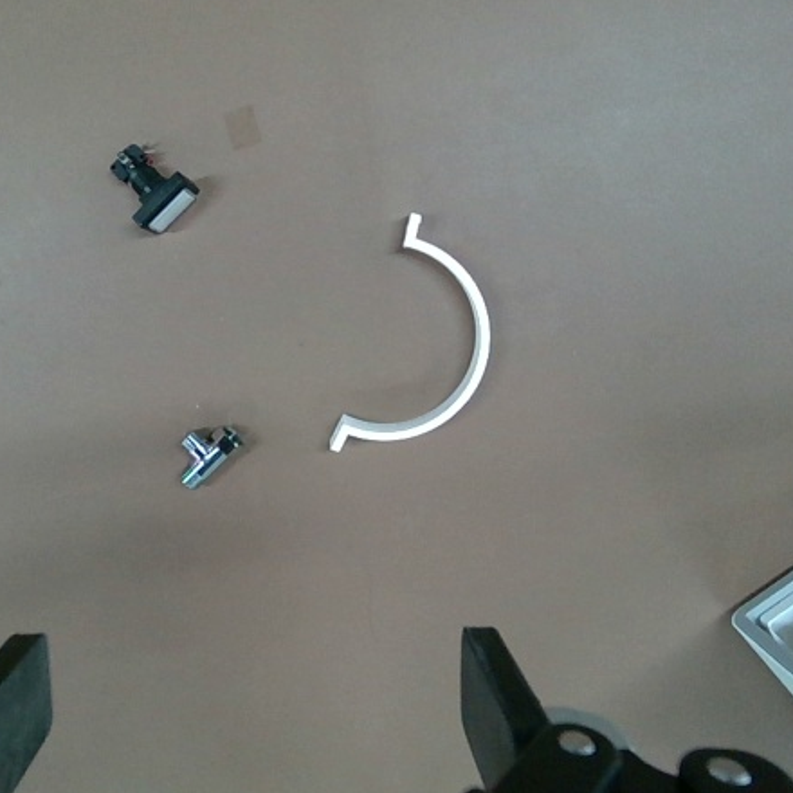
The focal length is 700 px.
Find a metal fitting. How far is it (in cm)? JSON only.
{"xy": [209, 456], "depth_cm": 56.3}
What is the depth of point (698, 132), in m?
0.518
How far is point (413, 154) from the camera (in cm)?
53.4
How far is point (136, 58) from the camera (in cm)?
53.5
